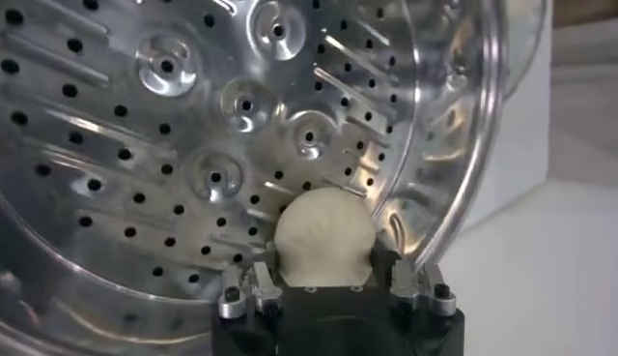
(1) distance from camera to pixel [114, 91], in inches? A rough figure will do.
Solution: It's 7 in away.
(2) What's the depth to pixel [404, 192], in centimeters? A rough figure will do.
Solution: It's 26 cm away.
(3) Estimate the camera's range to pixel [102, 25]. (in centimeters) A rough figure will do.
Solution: The depth is 17 cm.
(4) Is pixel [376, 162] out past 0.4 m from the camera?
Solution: no
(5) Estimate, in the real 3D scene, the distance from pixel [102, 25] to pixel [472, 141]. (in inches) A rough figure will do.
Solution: 9 in
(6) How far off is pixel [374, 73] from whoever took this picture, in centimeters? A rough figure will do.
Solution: 24 cm.
